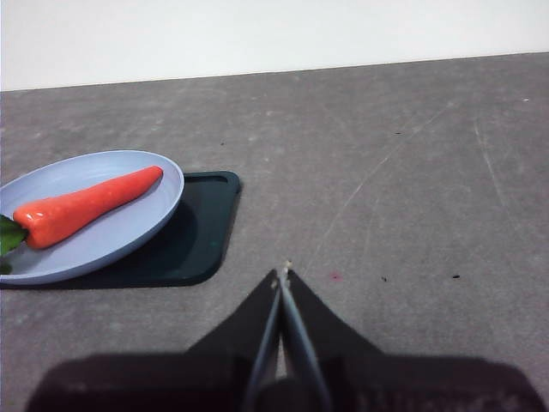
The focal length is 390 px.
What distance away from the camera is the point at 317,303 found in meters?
0.10

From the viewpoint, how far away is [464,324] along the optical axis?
10.08 inches

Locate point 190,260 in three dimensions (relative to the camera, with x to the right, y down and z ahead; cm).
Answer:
(-7.6, 4.6, 32.2)

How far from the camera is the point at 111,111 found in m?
0.64

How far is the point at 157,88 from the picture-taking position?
0.71m

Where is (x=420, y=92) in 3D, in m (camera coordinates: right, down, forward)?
(0.211, -0.171, 0.588)

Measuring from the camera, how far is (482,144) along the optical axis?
442mm

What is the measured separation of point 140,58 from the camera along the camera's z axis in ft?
2.40

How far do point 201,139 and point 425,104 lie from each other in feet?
1.04

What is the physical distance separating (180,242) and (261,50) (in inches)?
19.27

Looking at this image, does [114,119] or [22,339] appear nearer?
[22,339]

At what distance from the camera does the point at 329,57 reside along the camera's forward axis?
714 millimetres

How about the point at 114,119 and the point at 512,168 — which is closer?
the point at 512,168

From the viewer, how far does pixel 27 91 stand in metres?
0.77

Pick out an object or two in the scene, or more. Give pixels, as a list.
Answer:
- plate (129, 236)

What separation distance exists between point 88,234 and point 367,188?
0.27 metres

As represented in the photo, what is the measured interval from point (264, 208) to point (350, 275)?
119mm

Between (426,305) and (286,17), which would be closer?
(426,305)
